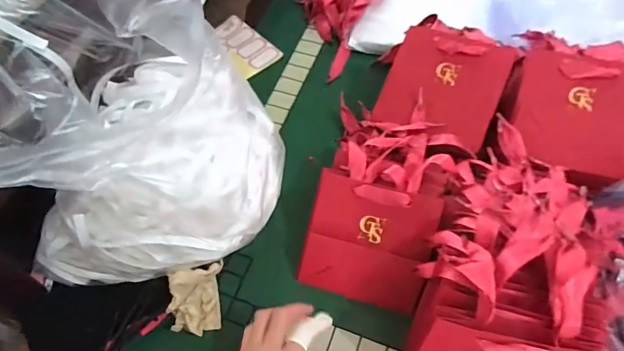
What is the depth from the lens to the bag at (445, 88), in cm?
55.4
